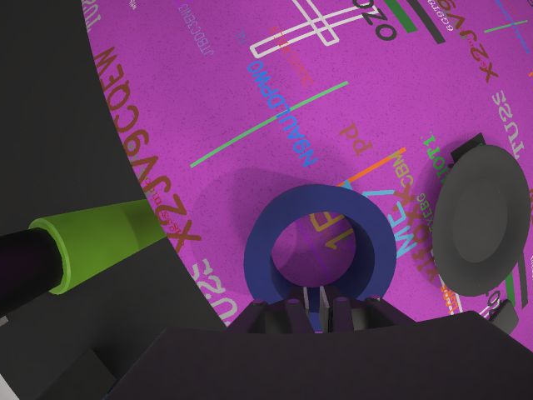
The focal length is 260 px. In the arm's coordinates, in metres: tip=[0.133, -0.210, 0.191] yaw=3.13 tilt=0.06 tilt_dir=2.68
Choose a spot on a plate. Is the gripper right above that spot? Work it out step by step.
Plate: pixel (480, 221)
Going straight down, the gripper lands at: (298, 253)
Offset right in the image ≈ 0.200 m
Offset up in the image ≈ 0.020 m
Image right, in the arm's axes = (cos(yaw), sin(yaw)) = (cos(3.13), sin(3.13)) = (-1.000, 0.012)
Image up, in the arm's axes = (-sin(yaw), cos(yaw)) = (-0.012, -1.000)
Move = offset right × image right + offset up × image up = 0.200 × (-1.000, 0.012) + 0.020 × (-0.012, -1.000) = (-0.200, -0.018) m
Target = tip + move = (0.133, -0.210) + (-0.200, -0.018) = (-0.067, -0.228) m
Length of the move = √((-0.200)² + (-0.018)²) = 0.201 m
Lined up (within 0.02 m)? 0.201 ≥ 0.02, so no
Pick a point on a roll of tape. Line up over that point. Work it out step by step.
Roll of tape: pixel (364, 264)
Going straight down, the gripper lands at: (298, 253)
Offset right in the image ≈ 0.051 m
Offset up in the image ≈ -0.004 m
Image right, in the arm's axes = (cos(yaw), sin(yaw)) = (cos(3.13), sin(3.13)) = (-1.000, 0.012)
Image up, in the arm's axes = (-sin(yaw), cos(yaw)) = (-0.012, -1.000)
Move = offset right × image right + offset up × image up = 0.051 × (-1.000, 0.012) + (-0.004) × (-0.012, -1.000) = (-0.051, 0.005) m
Target = tip + move = (0.133, -0.210) + (-0.051, 0.005) = (0.082, -0.205) m
Length of the move = √((-0.051)² + 0.005²) = 0.051 m
Lined up before moving (within 0.02 m)? 0.051 ≥ 0.02, so no
